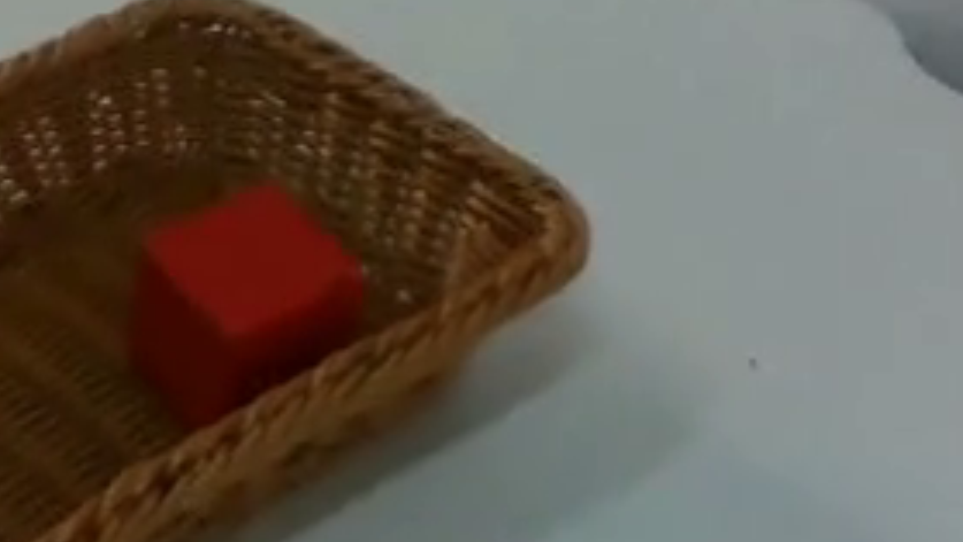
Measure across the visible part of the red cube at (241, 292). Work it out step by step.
Real span ≈ 7.1 cm
Edges: (133, 355), (333, 240)
Apparent span = √((333 - 133)² + (355 - 240)²) = 231 px
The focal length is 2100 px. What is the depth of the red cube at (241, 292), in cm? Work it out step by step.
Depth = focal length · real span / apparent span = 2100 · 7.1 / 231 = 64.5 cm
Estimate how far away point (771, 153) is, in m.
0.781
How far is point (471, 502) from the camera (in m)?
0.632
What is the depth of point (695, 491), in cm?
63.8
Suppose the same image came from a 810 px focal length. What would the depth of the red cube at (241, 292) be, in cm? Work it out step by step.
Depth = focal length · real span / apparent span = 810 · 7.1 / 231 = 24.9 cm
